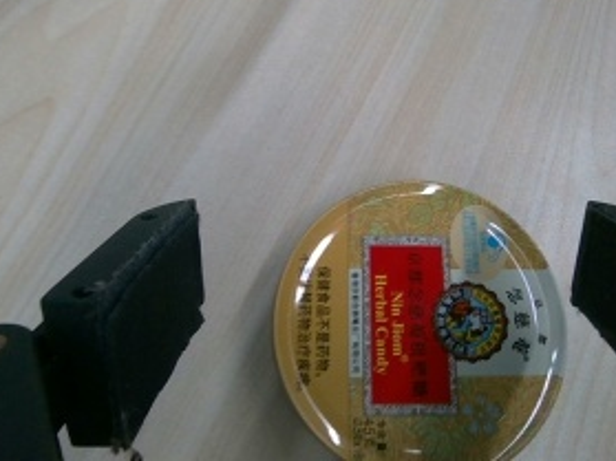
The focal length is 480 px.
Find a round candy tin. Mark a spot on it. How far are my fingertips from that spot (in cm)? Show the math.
Where the fingertips would meet: pixel (387, 228), depth ≈ 11.4 cm
Round candy tin: pixel (420, 318), depth ≈ 11.3 cm
Ahead = object depth − fingertip depth = 11.3 − 11.4 = -0.1 cm
Right of the fingertips ≈ 0.8 cm
Down from the fingertips ≈ 2.1 cm
Total distance = √(ahead² + right² + down²) = √((-0.1)² + 0.8² + 2.1²) = 2.2 cm
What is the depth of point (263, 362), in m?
0.130
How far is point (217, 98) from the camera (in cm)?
15.3
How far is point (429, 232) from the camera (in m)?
0.120
